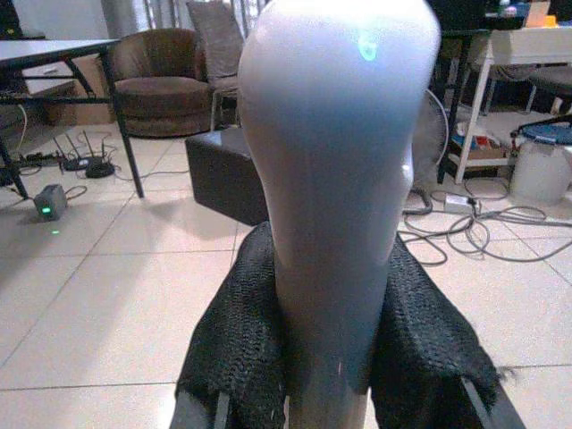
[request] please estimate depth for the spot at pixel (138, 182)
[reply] It's about 1555 mm away.
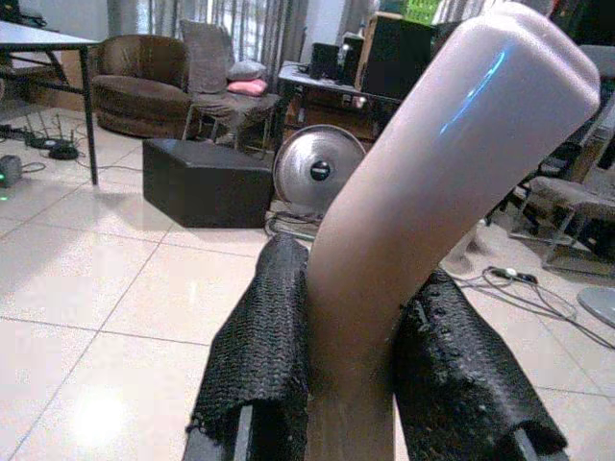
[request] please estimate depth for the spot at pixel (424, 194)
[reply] It's about 62 mm away.
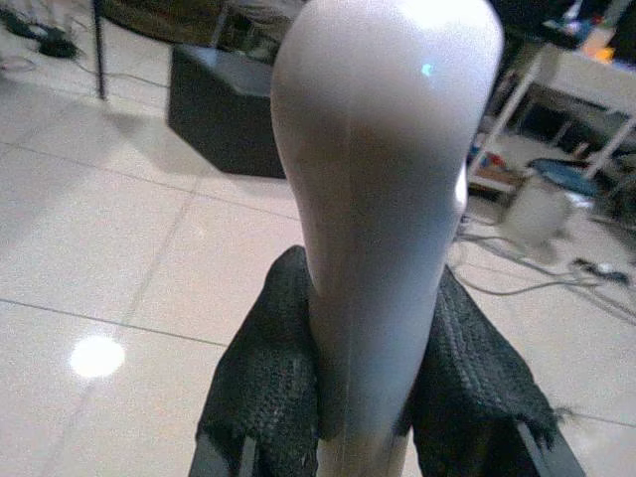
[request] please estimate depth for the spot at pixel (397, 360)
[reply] It's about 61 mm away.
